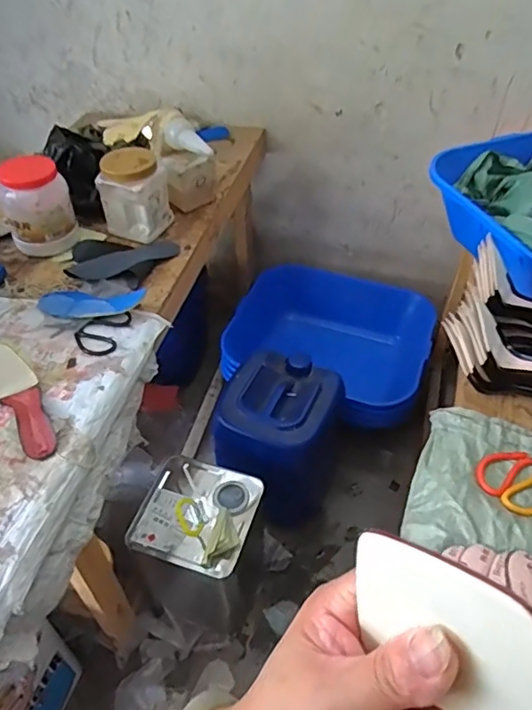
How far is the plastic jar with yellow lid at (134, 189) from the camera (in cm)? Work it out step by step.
Opposite edges: (137, 146), (137, 243)
Physical size ~ 22.3 cm
Size in pixels = 243 - 146 = 97 px
Focal length ~ 560 px
Distance from the camera = focal length * physical size / size in pixels = 560 * 22.3 / 97 = 128.7 cm
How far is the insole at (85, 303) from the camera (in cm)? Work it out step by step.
Opposite edges: (37, 305), (140, 302)
Physical size ~ 21.0 cm
Size in pixels = sqrt((140 - 37)**2 + (305 - 302)**2) = 103 px
Distance from the camera = focal length * physical size / size in pixels = 560 * 21.0 / 103 = 114.2 cm
